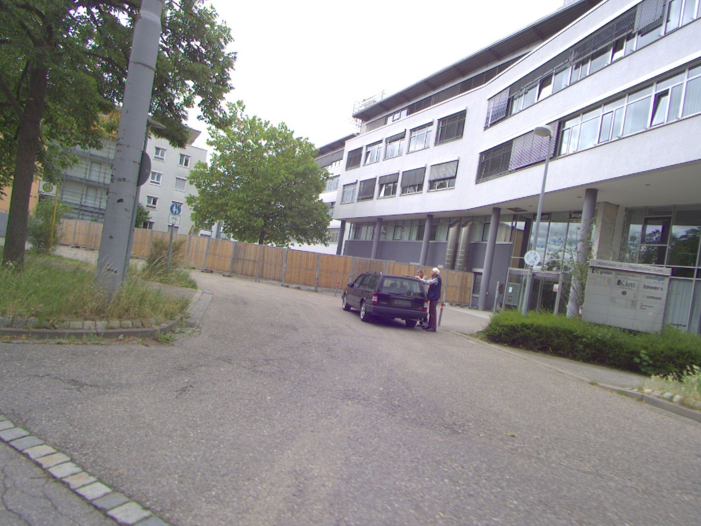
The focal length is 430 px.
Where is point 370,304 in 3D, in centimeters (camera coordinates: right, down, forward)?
(57, 116, 1230)

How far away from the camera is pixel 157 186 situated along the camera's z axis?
49.9 metres

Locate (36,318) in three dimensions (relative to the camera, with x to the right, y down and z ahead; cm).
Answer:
(-460, 79, 640)

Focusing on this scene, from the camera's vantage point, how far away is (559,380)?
7595 millimetres

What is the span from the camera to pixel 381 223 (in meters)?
40.7

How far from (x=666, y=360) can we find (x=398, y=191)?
28753 mm

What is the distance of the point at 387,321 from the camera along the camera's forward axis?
46.2ft

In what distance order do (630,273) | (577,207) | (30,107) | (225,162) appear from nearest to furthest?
(30,107), (630,273), (577,207), (225,162)

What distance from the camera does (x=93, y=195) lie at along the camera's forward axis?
1946 inches

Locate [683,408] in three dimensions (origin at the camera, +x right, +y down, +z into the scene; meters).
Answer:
(4.82, 2.03, 6.11)

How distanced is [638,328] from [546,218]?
1809 cm

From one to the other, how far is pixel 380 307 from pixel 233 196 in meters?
26.4

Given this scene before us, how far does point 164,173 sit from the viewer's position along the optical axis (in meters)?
50.2

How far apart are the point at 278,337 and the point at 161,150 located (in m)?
48.2

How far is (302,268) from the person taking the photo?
25548 mm

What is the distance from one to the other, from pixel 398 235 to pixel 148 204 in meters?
29.2

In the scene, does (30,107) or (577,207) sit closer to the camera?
(30,107)

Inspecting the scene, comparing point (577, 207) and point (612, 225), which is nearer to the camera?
point (612, 225)

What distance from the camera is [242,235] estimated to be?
37008 millimetres

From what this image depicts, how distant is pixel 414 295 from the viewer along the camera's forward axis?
12.5 m

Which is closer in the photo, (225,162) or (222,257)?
(222,257)

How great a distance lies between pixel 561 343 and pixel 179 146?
11.5 m

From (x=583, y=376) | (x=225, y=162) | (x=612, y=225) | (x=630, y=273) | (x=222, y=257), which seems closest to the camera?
(x=583, y=376)
